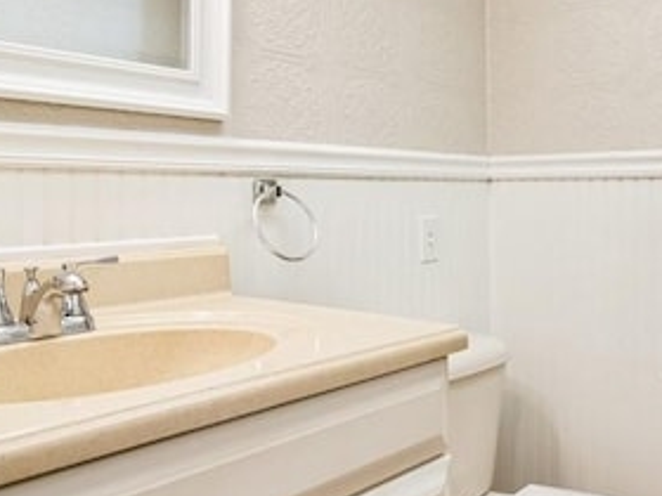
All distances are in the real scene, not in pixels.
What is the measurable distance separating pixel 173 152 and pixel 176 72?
0.14 metres

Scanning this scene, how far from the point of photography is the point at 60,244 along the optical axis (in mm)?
1169

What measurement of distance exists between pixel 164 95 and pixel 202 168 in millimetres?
150

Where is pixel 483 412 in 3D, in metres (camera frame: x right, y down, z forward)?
(0.34, 0.36, 1.53)

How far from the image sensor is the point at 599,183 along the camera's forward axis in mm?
1732

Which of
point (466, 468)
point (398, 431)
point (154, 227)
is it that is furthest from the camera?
point (466, 468)

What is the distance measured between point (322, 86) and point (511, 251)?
758 mm

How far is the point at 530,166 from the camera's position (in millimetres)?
1880

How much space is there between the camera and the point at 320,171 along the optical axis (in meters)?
1.54

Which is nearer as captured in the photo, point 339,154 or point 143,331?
point 143,331

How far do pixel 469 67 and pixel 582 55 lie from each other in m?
0.32

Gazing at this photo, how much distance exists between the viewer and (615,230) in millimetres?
1705

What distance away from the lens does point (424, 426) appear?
925 mm

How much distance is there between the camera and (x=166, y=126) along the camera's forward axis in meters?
1.30

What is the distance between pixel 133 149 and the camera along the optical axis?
4.11 feet

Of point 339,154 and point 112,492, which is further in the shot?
point 339,154

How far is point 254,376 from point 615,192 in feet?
4.22

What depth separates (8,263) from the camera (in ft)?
3.63

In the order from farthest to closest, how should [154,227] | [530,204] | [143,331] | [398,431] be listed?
[530,204] > [154,227] > [143,331] > [398,431]

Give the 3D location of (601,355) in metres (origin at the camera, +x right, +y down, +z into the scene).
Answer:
(0.71, 0.28, 1.75)

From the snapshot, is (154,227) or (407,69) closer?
(154,227)

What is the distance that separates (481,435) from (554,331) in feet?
1.50

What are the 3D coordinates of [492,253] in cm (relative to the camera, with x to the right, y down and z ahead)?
(48, 1, 199)
